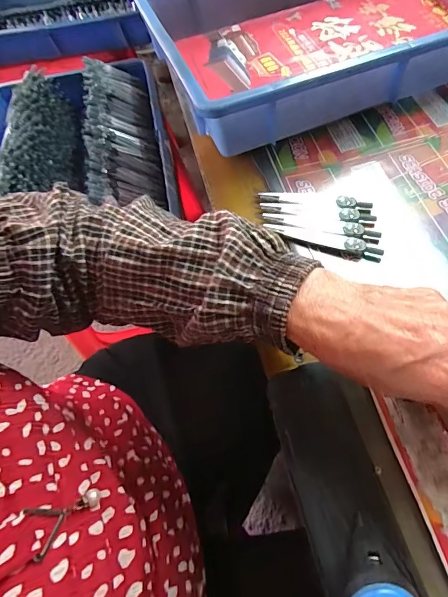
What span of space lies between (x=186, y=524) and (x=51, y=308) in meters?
0.214

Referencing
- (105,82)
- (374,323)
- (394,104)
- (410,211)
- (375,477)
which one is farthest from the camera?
(105,82)

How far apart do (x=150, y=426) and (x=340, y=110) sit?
380 mm

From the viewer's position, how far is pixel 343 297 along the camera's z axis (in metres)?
0.230

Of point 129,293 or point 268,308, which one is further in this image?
point 129,293

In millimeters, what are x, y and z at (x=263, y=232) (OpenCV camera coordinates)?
(28, -46, 256)

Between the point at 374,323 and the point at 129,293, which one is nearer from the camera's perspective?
the point at 374,323

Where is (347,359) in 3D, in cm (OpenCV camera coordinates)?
(7.1, 3.3, 22.1)

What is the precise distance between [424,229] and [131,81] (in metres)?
0.600

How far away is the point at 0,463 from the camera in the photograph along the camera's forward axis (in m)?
0.252

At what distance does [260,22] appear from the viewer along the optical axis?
52.6 centimetres

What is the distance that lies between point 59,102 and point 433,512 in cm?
75.9

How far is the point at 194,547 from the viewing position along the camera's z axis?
36.5 cm

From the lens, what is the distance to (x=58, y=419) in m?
0.311

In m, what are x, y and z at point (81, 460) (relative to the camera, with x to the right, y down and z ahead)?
(-0.096, 0.109, 0.302)

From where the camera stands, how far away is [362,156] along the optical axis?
0.384m

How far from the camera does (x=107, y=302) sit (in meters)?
0.289

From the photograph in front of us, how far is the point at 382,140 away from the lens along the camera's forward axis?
0.392 metres

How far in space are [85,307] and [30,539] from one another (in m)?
0.138

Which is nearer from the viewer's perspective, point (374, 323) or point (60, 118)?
point (374, 323)

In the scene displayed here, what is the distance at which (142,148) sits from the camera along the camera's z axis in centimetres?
60.9

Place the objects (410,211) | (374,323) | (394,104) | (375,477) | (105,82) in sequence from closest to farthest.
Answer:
(374,323)
(375,477)
(410,211)
(394,104)
(105,82)

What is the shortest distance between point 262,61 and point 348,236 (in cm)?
30.2
